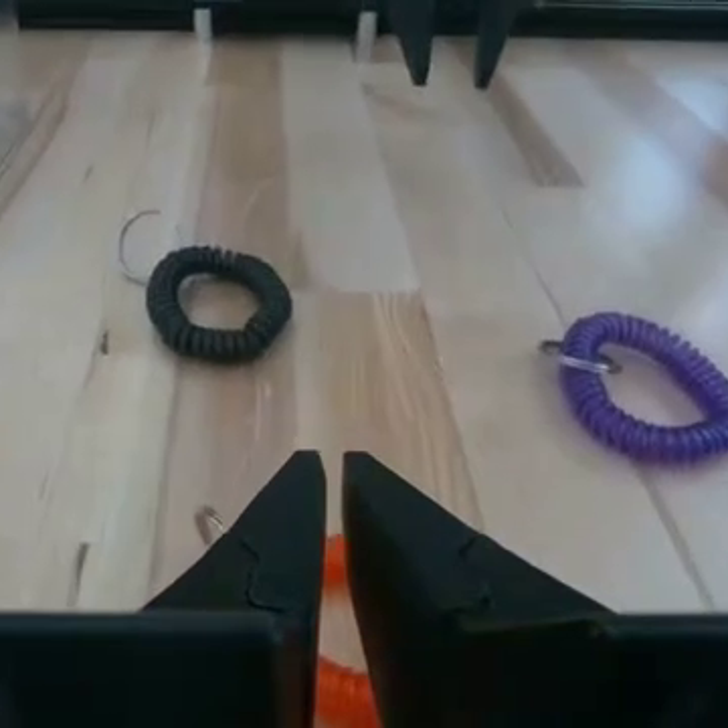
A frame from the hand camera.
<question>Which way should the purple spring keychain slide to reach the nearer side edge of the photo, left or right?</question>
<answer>right</answer>
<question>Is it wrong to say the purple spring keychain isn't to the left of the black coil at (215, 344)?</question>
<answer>no</answer>
